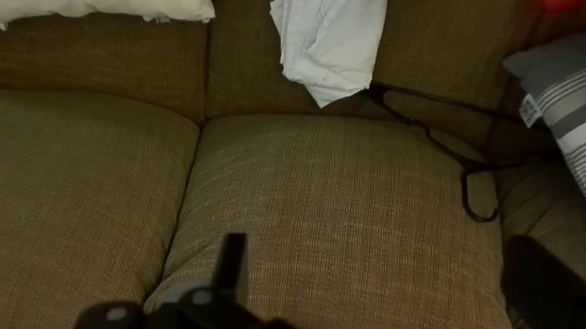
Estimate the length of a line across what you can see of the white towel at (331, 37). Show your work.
Real span ≈ 15.6 cm
Edge pixels: (280, 37), (380, 37)
Span in pixels = 380 - 280 = 100 px
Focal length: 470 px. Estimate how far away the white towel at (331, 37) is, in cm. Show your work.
Distance = focal length · real span / span in pixels = 470 · 15.6 / 100 = 73.3 cm
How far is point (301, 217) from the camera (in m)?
0.667
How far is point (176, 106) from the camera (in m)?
0.872
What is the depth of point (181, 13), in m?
0.705
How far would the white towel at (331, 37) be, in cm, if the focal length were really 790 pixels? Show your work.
Distance = focal length · real span / span in pixels = 790 · 15.6 / 100 = 123.2 cm
